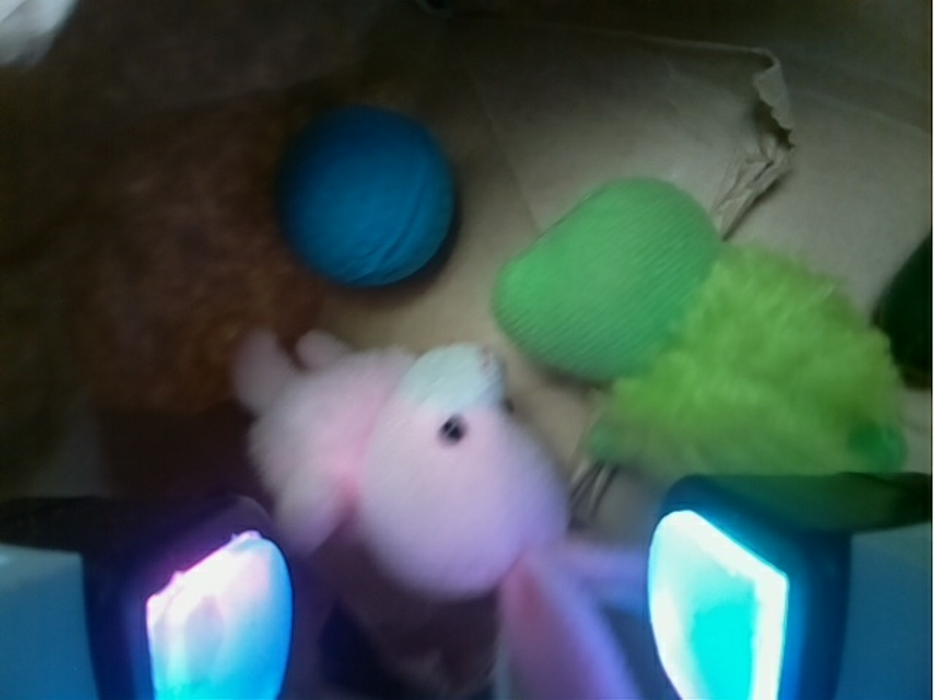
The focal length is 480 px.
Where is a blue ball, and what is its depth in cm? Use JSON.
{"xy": [367, 194], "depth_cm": 9.9}
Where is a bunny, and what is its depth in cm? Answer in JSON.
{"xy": [423, 496], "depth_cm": 7.6}
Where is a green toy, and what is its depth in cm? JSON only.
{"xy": [607, 277], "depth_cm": 7.2}
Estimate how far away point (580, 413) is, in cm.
10.6
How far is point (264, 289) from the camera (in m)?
0.128
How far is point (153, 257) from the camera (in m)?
0.110
